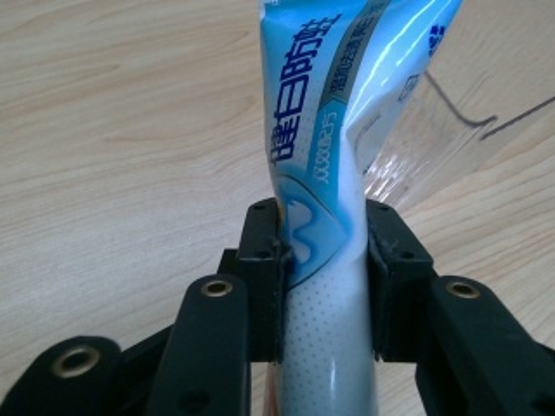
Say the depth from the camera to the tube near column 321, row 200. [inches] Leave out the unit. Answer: 3.3
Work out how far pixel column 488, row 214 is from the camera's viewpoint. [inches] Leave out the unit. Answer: 9.6
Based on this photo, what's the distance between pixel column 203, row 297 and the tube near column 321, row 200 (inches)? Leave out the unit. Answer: 1.3
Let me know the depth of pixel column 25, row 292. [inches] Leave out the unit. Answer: 7.5
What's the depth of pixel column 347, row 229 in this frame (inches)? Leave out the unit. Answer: 3.3
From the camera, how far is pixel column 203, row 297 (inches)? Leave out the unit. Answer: 2.8
